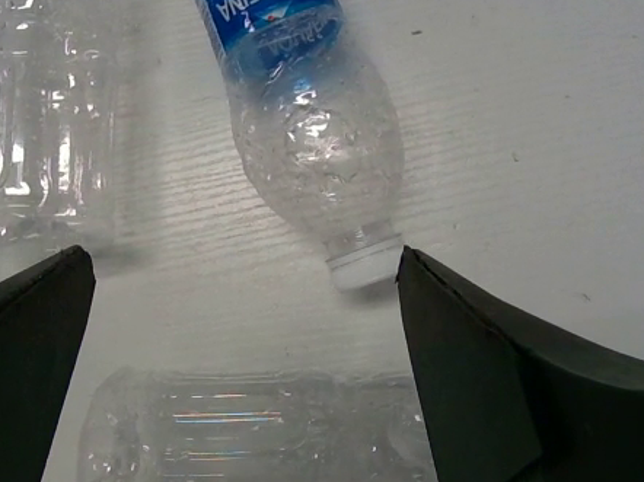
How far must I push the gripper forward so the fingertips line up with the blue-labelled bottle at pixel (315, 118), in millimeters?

The blue-labelled bottle at pixel (315, 118): 75 mm.

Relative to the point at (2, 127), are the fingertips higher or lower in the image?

In the image, the fingertips appear lower than the point at (2, 127).

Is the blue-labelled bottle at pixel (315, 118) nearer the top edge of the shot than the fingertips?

Yes.

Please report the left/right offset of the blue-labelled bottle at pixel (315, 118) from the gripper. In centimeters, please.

I'd say 2.3 cm to the right.

